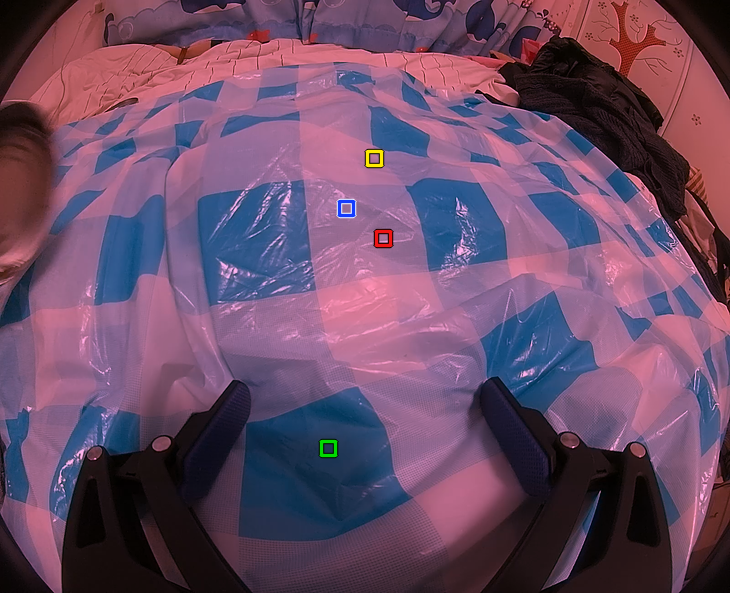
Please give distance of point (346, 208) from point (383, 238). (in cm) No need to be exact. 2 cm
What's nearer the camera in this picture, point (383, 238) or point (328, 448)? point (328, 448)
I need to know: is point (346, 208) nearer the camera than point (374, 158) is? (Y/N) Y
